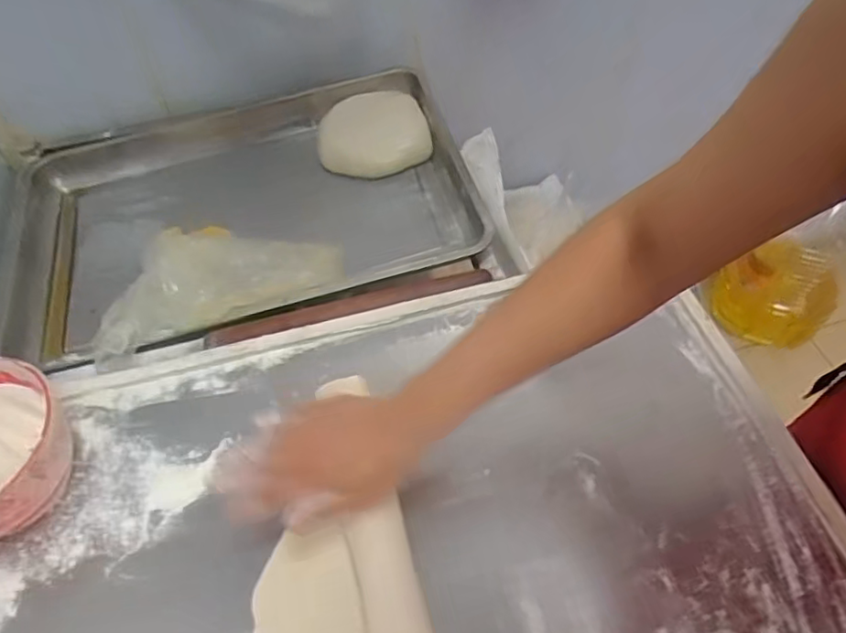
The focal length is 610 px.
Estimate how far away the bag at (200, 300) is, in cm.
73.0
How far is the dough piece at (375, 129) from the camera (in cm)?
88.9
